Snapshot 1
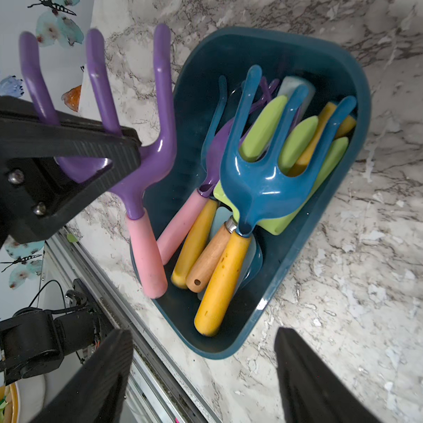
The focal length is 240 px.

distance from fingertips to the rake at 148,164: 0.08m.
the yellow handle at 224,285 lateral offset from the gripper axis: Right: 0.02m.
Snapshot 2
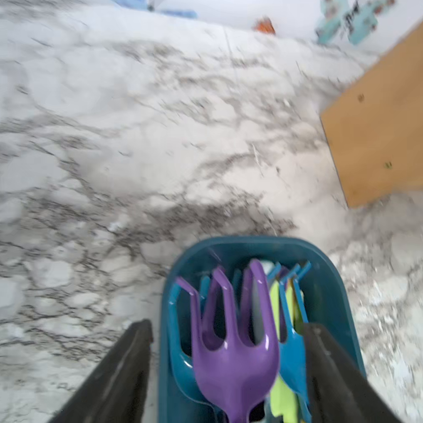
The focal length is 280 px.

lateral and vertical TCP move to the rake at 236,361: Right: 0.01m, down: 0.11m.
